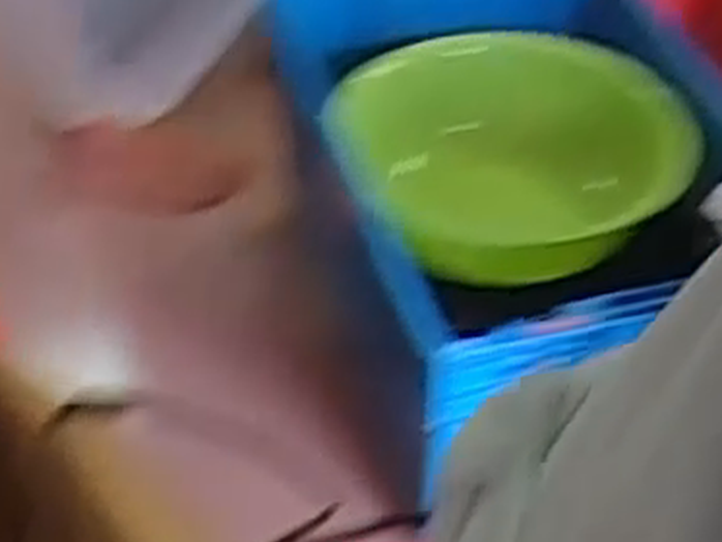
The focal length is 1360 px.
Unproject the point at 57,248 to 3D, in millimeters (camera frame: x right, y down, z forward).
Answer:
(-342, -25, 1547)

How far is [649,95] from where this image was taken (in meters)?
1.470

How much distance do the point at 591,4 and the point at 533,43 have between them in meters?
0.167

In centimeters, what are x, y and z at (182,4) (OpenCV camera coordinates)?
(-18.0, -26.9, 139.1)

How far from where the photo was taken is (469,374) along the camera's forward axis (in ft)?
3.516

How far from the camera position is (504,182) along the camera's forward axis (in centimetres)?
146.2

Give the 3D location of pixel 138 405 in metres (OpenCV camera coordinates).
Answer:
(-0.109, 0.066, 0.669)

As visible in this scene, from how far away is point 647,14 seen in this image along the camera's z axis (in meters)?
1.647

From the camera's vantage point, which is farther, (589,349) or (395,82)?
(395,82)

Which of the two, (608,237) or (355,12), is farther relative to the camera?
(355,12)

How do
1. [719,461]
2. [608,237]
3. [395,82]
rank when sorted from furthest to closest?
[395,82] → [608,237] → [719,461]

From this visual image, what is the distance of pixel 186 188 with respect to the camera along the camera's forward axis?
61.37 inches

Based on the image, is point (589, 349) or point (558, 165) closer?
point (589, 349)

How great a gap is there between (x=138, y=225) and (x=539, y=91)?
18.97 inches

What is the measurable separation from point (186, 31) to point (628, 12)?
545 mm

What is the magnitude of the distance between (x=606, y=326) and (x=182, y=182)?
64.1 cm

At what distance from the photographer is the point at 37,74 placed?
1384 millimetres

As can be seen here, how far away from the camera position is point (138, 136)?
147.7cm

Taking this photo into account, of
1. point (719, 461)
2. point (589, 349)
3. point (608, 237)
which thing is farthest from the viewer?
point (608, 237)

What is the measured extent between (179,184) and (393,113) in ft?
0.951

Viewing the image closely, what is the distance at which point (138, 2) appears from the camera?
1371 millimetres

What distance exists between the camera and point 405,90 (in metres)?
1.409

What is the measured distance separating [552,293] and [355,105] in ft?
0.926
